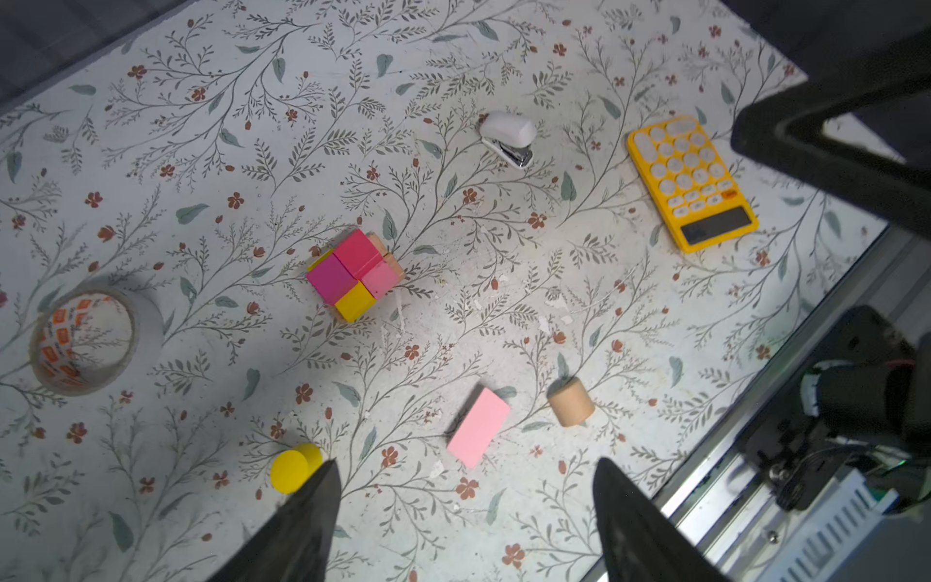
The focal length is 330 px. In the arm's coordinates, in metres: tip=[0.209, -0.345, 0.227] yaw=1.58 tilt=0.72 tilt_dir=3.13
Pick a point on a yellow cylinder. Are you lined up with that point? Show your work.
Yellow cylinder: at (295, 467)
Spot straight below the gripper: (458, 412)
Gap right in the picture ~ -0.131 m
Gap up in the picture ~ -0.036 m
Picture right, in the arm's axes = (cos(yaw), sin(yaw)) = (cos(1.58), sin(1.58)) = (-0.009, 1.000)
Picture up, in the arm's axes = (-sin(yaw), cos(yaw)) = (-1.000, -0.009)
Move = gap right * picture right + gap up * picture up = -0.131 * (-0.009, 1.000) + (-0.036) * (-1.000, -0.009) = (0.037, -0.131) m
Goal = tip + move = (0.209, -0.345) + (0.037, -0.131) = (0.246, -0.476) m
Length of the move = sqrt(0.037**2 + (-0.131)**2) = 0.136 m
Lined up (within 0.02 m)? 0.136 >= 0.02, so no
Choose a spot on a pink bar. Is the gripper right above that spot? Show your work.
Pink bar: at (479, 428)
Spot straight below the gripper: (458, 412)
Gap right in the picture ~ 0.019 m
Gap up in the picture ~ -0.011 m
Picture right, in the arm's axes = (cos(yaw), sin(yaw)) = (cos(1.58), sin(1.58)) = (-0.009, 1.000)
Picture up, in the arm's axes = (-sin(yaw), cos(yaw)) = (-1.000, -0.009)
Move = gap right * picture right + gap up * picture up = 0.019 * (-0.009, 1.000) + (-0.011) * (-1.000, -0.009) = (0.011, 0.019) m
Goal = tip + move = (0.209, -0.345) + (0.011, 0.019) = (0.220, -0.326) m
Length of the move = sqrt(0.011**2 + 0.019**2) = 0.022 m
Lined up (within 0.02 m)? 0.022 >= 0.02, so no
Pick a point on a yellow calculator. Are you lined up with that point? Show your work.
Yellow calculator: at (692, 183)
Spot straight below the gripper: (458, 412)
Gap right in the picture ~ 0.244 m
Gap up in the picture ~ 0.213 m
Picture right, in the arm's axes = (cos(yaw), sin(yaw)) = (cos(1.58), sin(1.58)) = (-0.009, 1.000)
Picture up, in the arm's axes = (-sin(yaw), cos(yaw)) = (-1.000, -0.009)
Move = gap right * picture right + gap up * picture up = 0.244 * (-0.009, 1.000) + 0.213 * (-1.000, -0.009) = (-0.215, 0.242) m
Goal = tip + move = (0.209, -0.345) + (-0.215, 0.242) = (-0.006, -0.103) m
Length of the move = sqrt((-0.215)**2 + 0.242**2) = 0.324 m
Lined up (within 0.02 m)? 0.324 >= 0.02, so no
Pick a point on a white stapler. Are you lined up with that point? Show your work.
White stapler: at (508, 136)
Spot straight below the gripper: (458, 412)
Gap right in the picture ~ 0.049 m
Gap up in the picture ~ 0.246 m
Picture right, in the arm's axes = (cos(yaw), sin(yaw)) = (cos(1.58), sin(1.58)) = (-0.009, 1.000)
Picture up, in the arm's axes = (-sin(yaw), cos(yaw)) = (-1.000, -0.009)
Move = gap right * picture right + gap up * picture up = 0.049 * (-0.009, 1.000) + 0.246 * (-1.000, -0.009) = (-0.246, 0.047) m
Goal = tip + move = (0.209, -0.345) + (-0.246, 0.047) = (-0.037, -0.298) m
Length of the move = sqrt((-0.246)**2 + 0.047**2) = 0.250 m
Lined up (within 0.02 m)? 0.250 >= 0.02, so no
